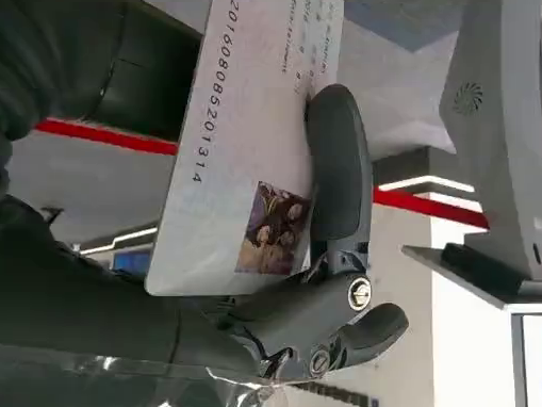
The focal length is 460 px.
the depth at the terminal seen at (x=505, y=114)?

1.087 m.

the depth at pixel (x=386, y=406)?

3.202 m.

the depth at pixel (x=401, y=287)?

3.266 m.

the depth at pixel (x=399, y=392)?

3.134 m.

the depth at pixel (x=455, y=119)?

1.207 m.

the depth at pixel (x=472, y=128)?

1.158 m.

